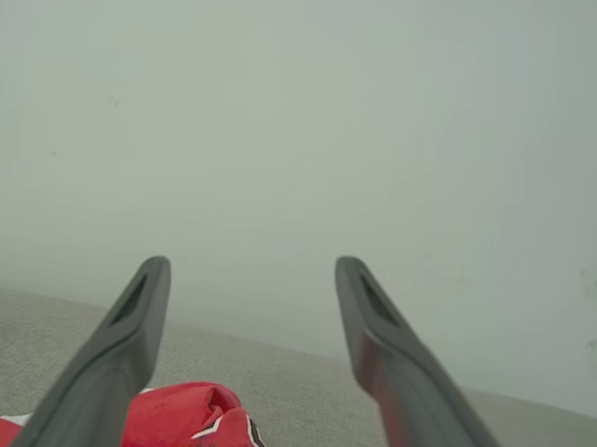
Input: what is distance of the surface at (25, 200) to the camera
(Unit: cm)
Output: Looks like 65.8 cm.
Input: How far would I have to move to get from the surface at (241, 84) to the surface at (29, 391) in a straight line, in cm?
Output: Estimated: 45.8 cm.
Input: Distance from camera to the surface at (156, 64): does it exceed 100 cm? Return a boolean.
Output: false
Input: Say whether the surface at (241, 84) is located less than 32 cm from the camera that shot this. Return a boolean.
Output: false
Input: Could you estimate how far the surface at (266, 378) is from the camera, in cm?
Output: 40.5 cm.
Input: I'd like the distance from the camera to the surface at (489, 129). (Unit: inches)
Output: Around 22.6 in.
